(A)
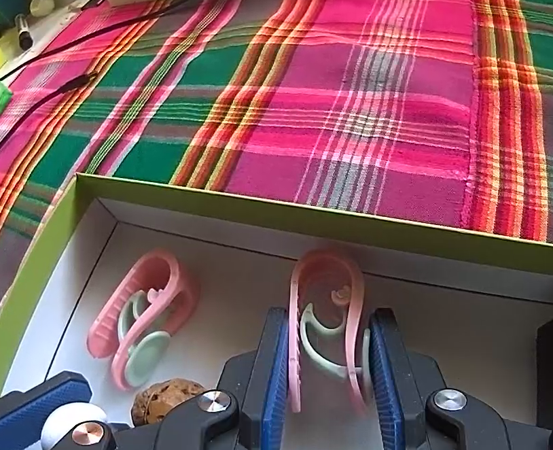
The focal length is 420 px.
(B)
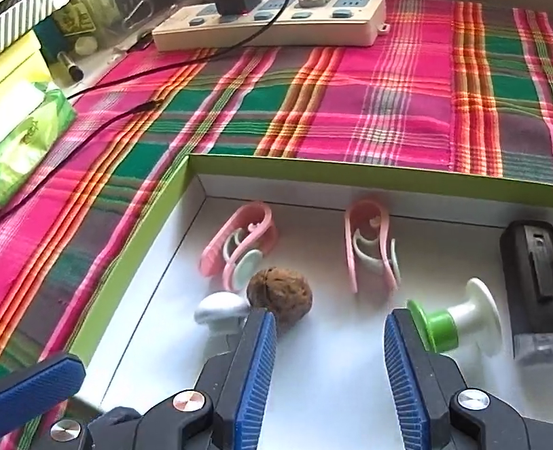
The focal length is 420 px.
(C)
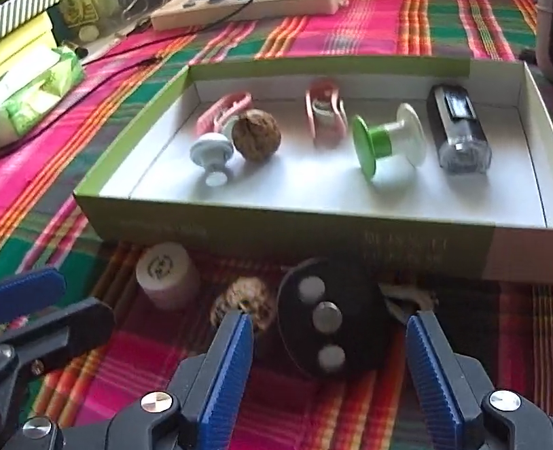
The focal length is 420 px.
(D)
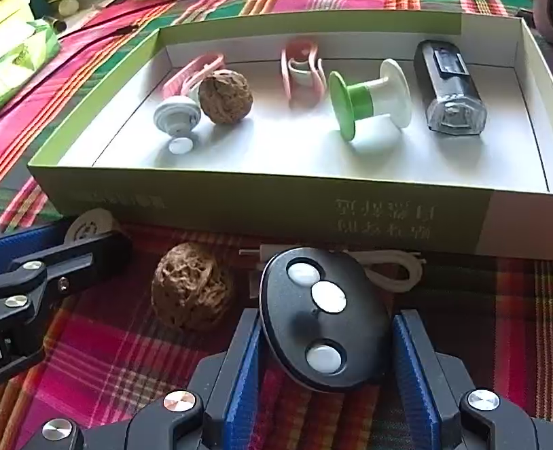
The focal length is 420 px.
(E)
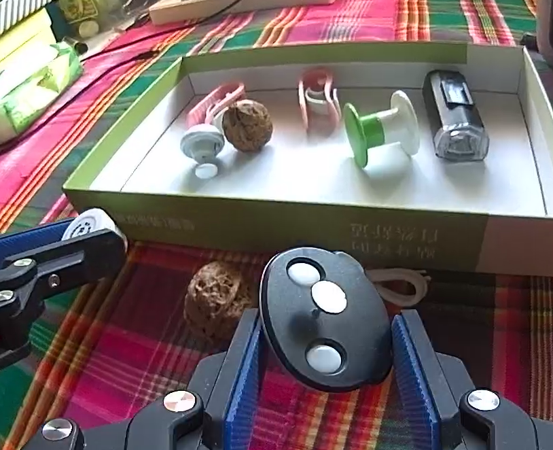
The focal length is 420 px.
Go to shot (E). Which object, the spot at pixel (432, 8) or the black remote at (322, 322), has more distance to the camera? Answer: The spot at pixel (432, 8).
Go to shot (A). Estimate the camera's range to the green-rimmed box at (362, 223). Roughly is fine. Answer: 11 cm.
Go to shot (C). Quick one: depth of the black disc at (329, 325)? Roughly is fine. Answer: 14 cm.
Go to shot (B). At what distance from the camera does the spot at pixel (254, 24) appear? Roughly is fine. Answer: 38 cm.
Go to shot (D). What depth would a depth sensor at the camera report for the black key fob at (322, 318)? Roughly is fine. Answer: 11 cm.
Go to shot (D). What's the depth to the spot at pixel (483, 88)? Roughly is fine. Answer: 20 cm.
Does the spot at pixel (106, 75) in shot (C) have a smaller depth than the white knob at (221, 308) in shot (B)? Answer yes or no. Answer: No.
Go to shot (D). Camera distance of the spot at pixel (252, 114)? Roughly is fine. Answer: 22 cm.
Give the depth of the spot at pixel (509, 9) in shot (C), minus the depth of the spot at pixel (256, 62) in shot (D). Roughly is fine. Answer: 12 cm.
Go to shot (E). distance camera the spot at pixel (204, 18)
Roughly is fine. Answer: 47 cm.
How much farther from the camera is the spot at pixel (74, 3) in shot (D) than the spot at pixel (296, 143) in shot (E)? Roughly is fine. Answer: 29 cm.
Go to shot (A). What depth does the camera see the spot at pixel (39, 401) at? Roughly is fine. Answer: 11 cm.
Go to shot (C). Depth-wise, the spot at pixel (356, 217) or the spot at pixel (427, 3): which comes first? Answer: The spot at pixel (356, 217).
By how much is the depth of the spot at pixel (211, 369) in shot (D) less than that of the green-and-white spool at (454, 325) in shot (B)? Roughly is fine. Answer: 5 cm.
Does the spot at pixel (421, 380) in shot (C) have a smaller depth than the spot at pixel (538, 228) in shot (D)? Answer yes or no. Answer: Yes.
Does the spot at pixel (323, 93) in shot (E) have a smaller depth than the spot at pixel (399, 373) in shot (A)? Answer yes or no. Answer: No.
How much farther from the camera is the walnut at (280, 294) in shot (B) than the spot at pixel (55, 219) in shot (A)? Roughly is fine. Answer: 2 cm.
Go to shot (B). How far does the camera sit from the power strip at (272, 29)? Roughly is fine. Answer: 37 cm.
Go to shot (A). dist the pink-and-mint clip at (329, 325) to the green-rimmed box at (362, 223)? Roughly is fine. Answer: 3 cm.
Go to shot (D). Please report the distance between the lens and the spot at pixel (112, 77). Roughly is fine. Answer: 23 cm.
